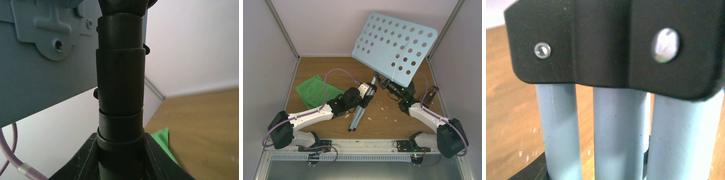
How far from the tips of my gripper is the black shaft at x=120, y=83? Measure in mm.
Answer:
47 mm.
